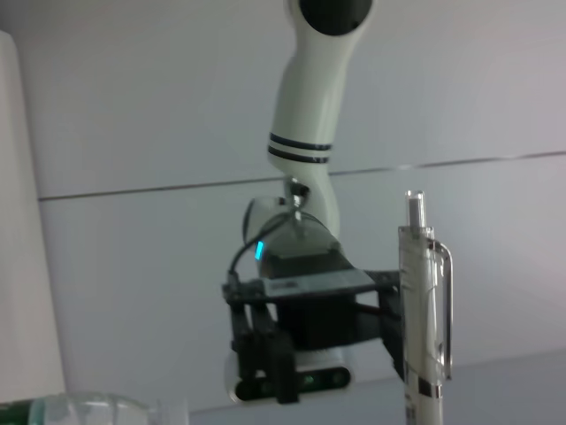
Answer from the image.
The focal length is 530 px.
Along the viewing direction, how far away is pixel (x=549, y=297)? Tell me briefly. Approximately 38.9 inches.
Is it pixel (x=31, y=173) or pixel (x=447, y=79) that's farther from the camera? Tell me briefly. Pixel (x=447, y=79) lies farther out.
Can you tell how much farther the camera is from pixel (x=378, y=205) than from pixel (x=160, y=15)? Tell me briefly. Just about 5.3 inches.
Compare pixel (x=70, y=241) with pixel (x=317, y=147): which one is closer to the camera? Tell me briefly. Pixel (x=317, y=147), it seems.
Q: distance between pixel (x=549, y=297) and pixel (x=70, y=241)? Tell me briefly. The distance is about 32.5 inches.
